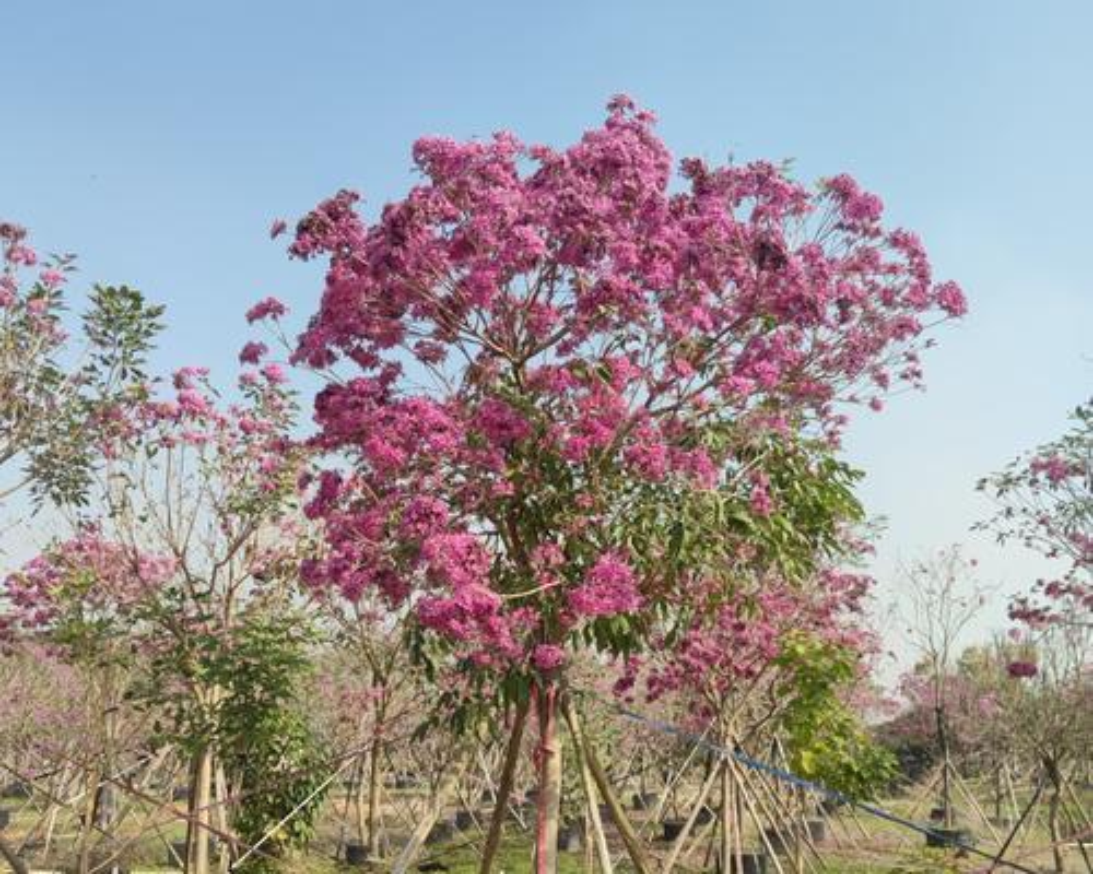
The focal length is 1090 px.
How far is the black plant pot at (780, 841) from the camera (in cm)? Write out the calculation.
Edge pixels: (766, 838), (795, 838)
Real span: about 31.3 cm
Apparent span = 795 - 766 = 29 px
Distance = focal length * real span / apparent span = 1090 * 31.3 / 29 = 1176.4 cm
